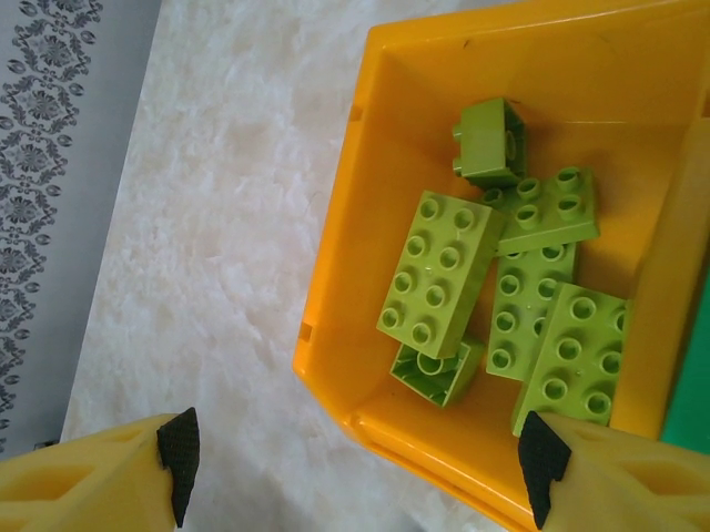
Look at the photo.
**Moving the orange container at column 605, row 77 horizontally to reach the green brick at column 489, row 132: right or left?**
left

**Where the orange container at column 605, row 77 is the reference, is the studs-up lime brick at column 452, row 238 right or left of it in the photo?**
left

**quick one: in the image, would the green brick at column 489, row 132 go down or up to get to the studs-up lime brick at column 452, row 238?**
down

